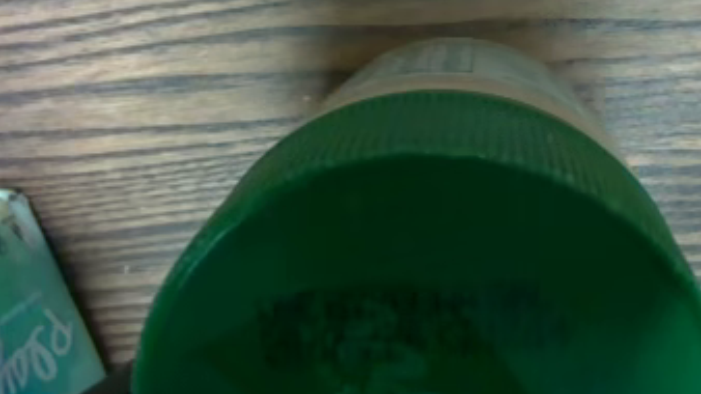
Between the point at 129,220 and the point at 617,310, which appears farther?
the point at 129,220

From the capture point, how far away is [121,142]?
0.16 m

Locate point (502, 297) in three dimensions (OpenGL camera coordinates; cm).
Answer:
(1.5, -1.0, -6.6)

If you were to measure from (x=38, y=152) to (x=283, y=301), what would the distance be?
0.12 meters

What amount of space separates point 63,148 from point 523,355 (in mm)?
131

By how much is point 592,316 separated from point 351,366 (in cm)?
2.5

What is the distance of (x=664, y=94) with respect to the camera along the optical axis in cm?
13.6

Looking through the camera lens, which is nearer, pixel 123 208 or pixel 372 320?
pixel 372 320

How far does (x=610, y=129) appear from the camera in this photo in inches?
5.56

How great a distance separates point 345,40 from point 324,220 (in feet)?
0.29

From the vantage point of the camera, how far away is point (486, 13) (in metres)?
0.14

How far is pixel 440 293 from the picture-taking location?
0.07m

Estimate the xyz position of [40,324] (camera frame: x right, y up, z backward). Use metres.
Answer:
(-0.065, -0.027, -0.161)

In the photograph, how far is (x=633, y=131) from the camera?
14.1 centimetres

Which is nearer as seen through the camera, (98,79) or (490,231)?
(490,231)

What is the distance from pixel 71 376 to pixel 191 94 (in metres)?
0.07

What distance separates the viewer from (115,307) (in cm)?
17.8

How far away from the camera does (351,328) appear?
2.72 inches

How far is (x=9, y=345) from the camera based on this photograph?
0.15 metres

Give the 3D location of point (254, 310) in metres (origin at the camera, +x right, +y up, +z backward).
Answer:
(-0.009, -0.011, -0.070)
